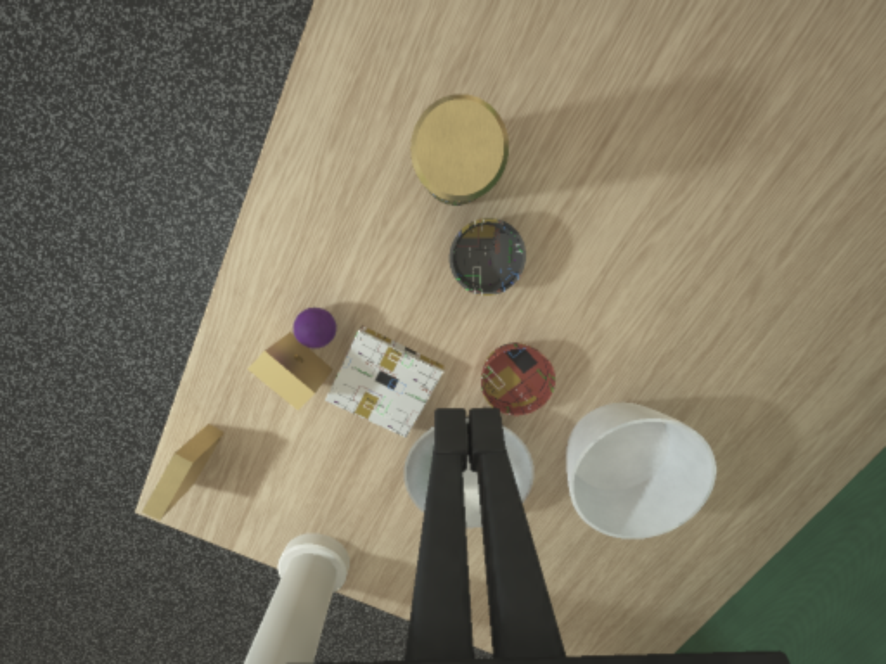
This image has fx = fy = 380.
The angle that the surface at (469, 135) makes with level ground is 0°.
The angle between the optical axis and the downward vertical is 17°.
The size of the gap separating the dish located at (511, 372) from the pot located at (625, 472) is 5.1 cm.
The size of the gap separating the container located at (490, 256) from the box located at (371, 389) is 9.2 cm.
